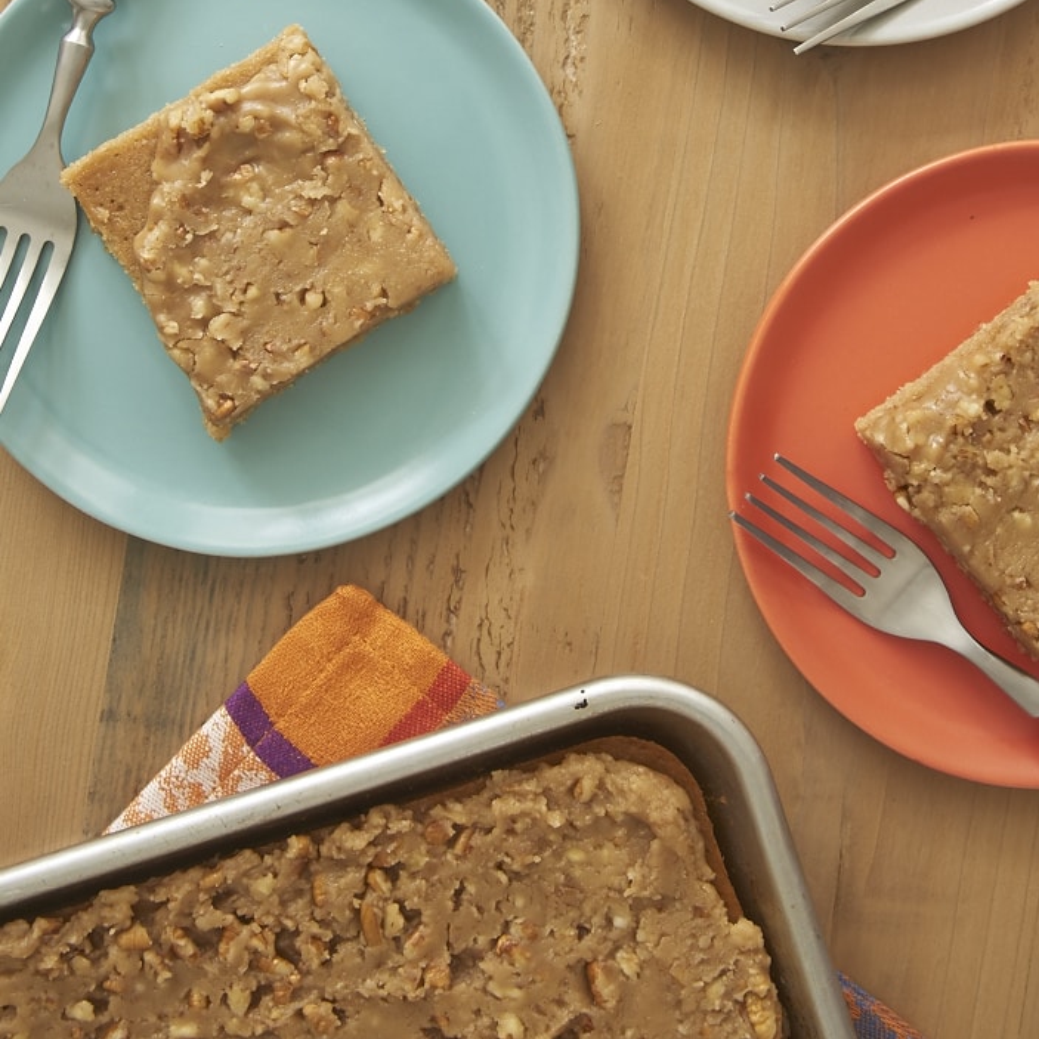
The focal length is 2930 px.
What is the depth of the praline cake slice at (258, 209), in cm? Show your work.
Edge pixels: (174, 102), (334, 355)
Real span ≈ 7.6 cm
Apparent span = √((334 − 174)² + (355 − 102)²) = 299 px
Distance from the camera = focal length × real span ÷ apparent span = 2930 × 7.6 ÷ 299 = 74.5 cm
